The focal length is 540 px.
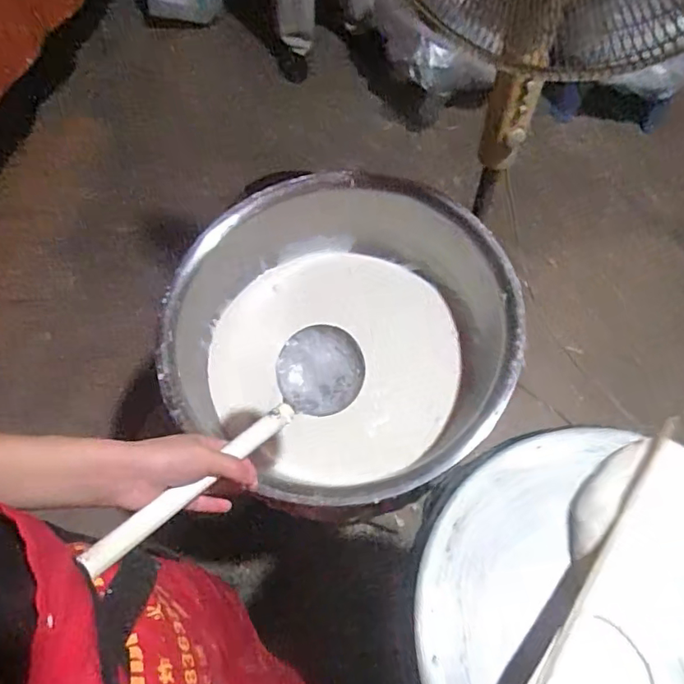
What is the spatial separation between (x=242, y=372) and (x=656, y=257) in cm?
136.9

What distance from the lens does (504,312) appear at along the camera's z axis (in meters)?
0.751

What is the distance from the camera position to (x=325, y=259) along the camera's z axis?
96.8 centimetres

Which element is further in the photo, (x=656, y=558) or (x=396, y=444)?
(x=396, y=444)

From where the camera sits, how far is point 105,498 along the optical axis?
0.409 m

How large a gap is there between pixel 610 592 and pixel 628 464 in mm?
121

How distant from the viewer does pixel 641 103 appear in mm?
1789

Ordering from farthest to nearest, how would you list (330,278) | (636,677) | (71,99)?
(71,99)
(330,278)
(636,677)

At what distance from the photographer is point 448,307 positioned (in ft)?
2.961

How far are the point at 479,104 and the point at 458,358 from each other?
121.0 centimetres

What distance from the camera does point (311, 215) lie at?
93.1 centimetres

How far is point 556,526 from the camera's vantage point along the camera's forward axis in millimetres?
503

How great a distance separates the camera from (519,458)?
549mm

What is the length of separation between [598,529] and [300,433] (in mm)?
432

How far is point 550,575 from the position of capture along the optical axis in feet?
1.585

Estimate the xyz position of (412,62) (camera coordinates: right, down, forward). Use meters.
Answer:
(0.211, -0.859, 1.682)

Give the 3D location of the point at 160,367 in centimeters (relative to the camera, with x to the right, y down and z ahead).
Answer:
(-26.2, 3.6, 77.0)

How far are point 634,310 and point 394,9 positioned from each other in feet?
3.608

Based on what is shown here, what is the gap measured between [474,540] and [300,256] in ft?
1.994

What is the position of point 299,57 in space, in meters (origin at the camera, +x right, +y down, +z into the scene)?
(-0.155, -1.003, 1.927)

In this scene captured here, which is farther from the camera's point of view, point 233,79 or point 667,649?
point 233,79

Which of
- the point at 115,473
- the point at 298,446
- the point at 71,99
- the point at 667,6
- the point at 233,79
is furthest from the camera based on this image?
the point at 233,79

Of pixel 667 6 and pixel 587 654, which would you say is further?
pixel 667 6
